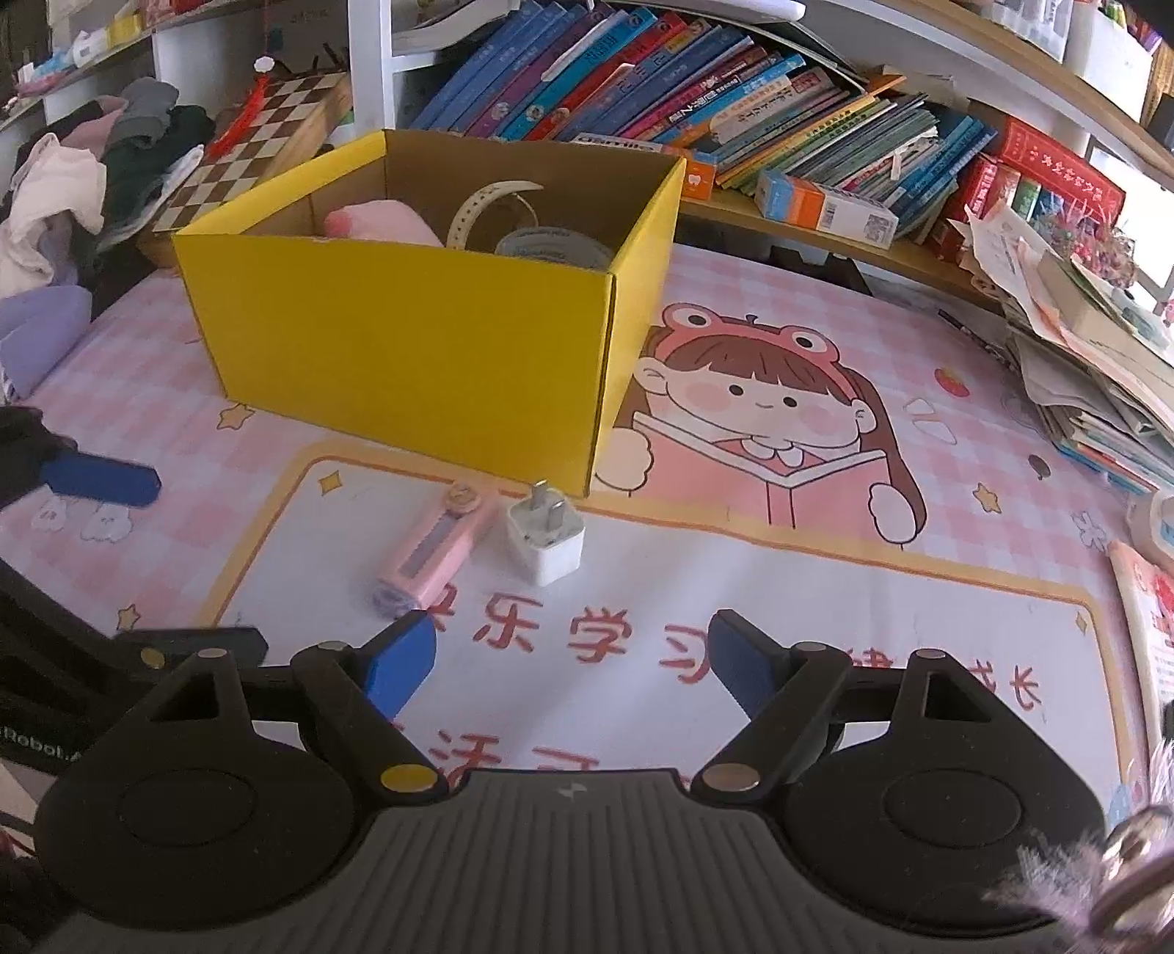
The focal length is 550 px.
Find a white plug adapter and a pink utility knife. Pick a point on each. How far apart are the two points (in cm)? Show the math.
White plug adapter: pixel (545, 543), depth ~ 21.4 cm
Pink utility knife: pixel (434, 551), depth ~ 22.1 cm
Difference across the image ~ 4.7 cm
Depth difference = 22.1 - 21.4 = 0.7 cm
Total distance = sqrt(difference across the image**2 + depth difference**2) = sqrt(4.7**2 + 0.7**2) = 4.8 cm
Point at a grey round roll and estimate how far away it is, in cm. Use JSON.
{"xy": [555, 245], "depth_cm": 34.1}
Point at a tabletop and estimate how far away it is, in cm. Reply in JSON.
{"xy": [807, 587], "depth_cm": 23.7}
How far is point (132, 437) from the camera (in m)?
0.273
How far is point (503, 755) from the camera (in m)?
0.181
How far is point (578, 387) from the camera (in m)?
0.214
